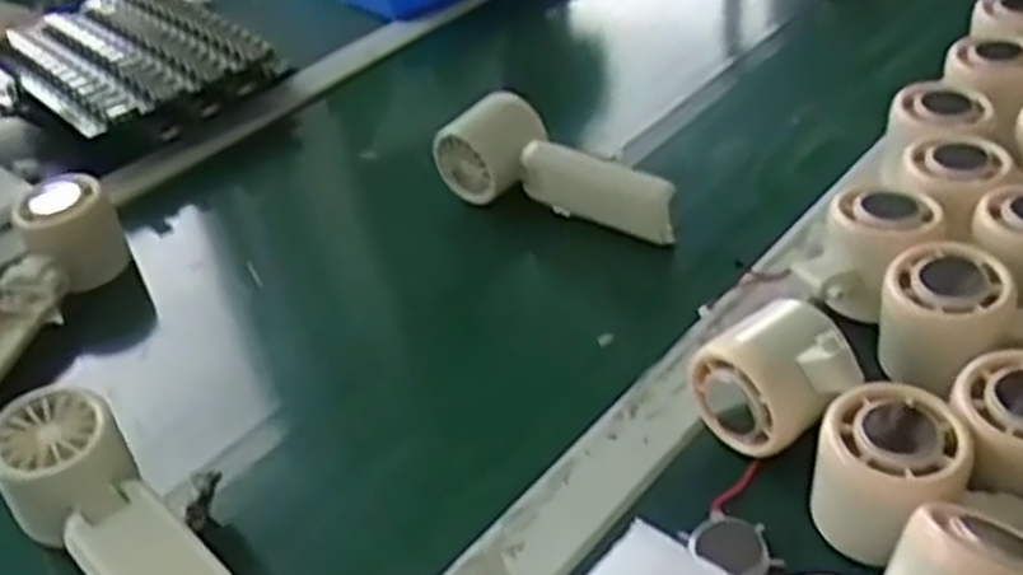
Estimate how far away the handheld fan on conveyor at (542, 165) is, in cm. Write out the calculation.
Edges: (434, 136), (675, 187)
Actual span ≈ 15.5 cm
Span in the image = √((675 - 434)² + (187 - 136)²) = 246 px
Focal length ≈ 1010 px
Depth = focal length × actual span / span in the image = 1010 × 15.5 / 246 = 63.6 cm
